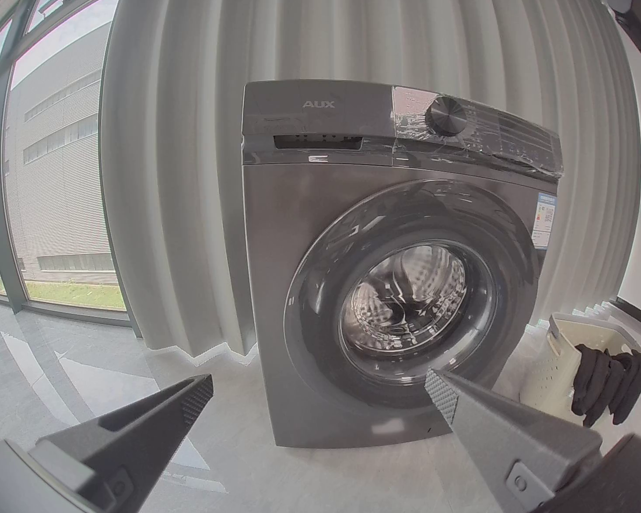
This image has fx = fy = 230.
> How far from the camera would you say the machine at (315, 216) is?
32.8 centimetres
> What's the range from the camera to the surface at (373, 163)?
30.3 centimetres
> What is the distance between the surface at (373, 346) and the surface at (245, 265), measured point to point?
51.7 centimetres
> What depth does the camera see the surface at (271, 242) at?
34.1 centimetres
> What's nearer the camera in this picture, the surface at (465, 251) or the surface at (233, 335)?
the surface at (465, 251)
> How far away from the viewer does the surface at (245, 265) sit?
78.8 centimetres
